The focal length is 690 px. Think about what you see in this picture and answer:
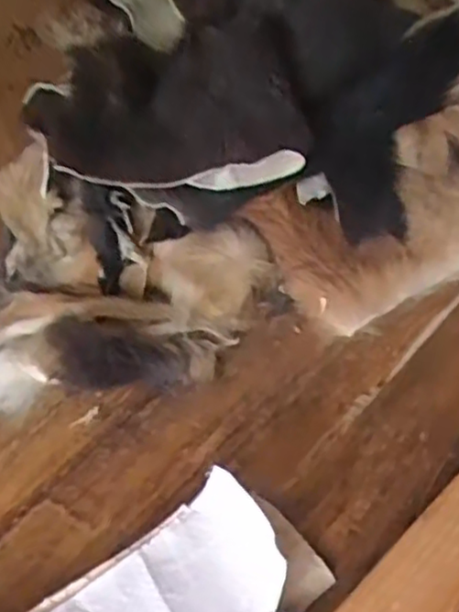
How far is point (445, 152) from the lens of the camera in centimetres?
59.0

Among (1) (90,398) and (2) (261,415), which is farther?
(1) (90,398)

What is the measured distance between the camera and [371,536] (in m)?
0.393

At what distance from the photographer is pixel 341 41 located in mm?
552

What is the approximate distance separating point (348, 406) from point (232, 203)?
0.587 ft

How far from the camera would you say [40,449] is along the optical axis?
19.44 inches

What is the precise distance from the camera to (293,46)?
559 millimetres

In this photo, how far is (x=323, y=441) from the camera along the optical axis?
17.58 inches

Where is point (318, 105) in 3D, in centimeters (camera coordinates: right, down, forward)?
(7.0, -15.7, 54.7)

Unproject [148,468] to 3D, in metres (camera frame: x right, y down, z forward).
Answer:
(-0.053, 0.108, 0.461)

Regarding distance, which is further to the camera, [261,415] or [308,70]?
[308,70]

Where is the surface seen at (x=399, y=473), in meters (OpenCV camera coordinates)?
(0.104, 0.102, 0.415)

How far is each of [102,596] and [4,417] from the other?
0.629ft

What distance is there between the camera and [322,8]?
556 mm

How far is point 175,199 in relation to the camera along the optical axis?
20.52 inches

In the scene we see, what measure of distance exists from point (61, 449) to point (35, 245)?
195 mm

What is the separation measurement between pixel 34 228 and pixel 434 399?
14.14 inches

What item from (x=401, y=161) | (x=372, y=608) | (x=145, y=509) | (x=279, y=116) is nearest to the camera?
(x=372, y=608)

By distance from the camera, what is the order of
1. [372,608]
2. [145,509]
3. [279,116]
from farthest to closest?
[279,116], [145,509], [372,608]

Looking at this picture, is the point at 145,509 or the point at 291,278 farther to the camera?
the point at 291,278

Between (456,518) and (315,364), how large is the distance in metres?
0.157

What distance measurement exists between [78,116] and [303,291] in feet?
0.680

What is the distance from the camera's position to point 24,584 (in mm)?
411
